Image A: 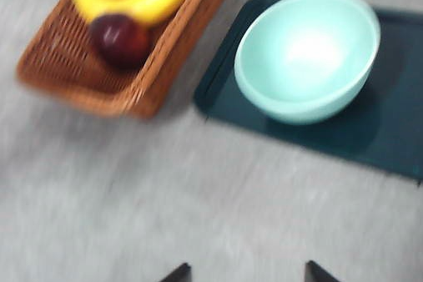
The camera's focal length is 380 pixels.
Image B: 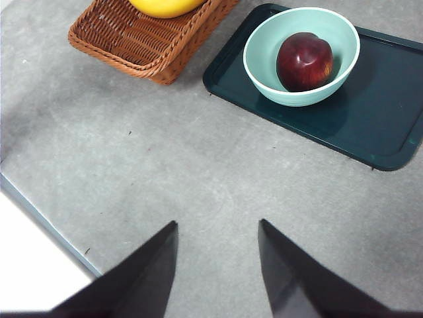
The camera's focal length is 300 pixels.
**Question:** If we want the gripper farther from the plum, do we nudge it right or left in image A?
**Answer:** Right

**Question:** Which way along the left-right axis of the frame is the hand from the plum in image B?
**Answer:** Left

